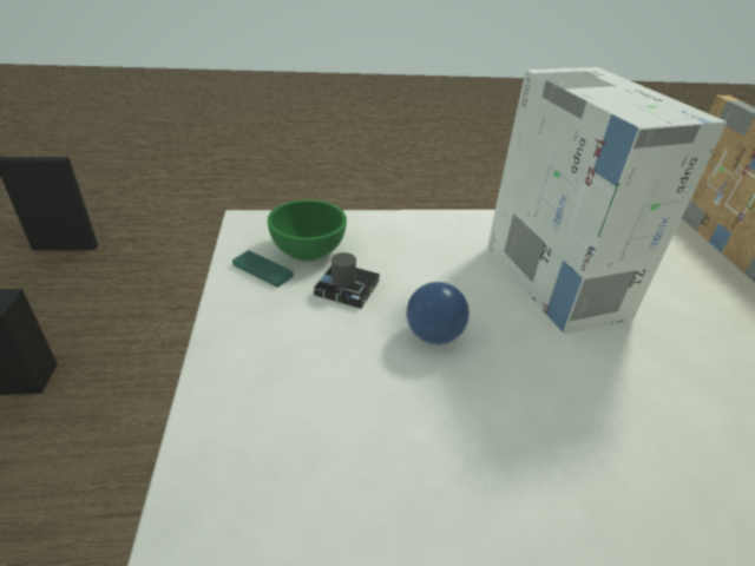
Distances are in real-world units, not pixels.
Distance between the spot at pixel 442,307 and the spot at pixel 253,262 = 26.1 cm
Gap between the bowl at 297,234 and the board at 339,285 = 1.4 cm
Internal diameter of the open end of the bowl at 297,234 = 9.1 cm
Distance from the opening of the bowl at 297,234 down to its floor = 4.4 cm
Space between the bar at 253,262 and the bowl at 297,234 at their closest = 1.7 cm
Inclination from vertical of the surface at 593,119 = 0°
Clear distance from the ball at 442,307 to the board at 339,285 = 5.9 cm
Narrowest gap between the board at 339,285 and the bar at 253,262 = 3.9 cm
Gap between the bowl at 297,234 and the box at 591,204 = 19.6 cm
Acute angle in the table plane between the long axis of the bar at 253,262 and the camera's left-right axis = 34°
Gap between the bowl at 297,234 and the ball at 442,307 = 13.7 cm
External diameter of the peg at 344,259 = 2.9 cm
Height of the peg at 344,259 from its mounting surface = 3.0 cm
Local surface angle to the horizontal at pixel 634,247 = 90°
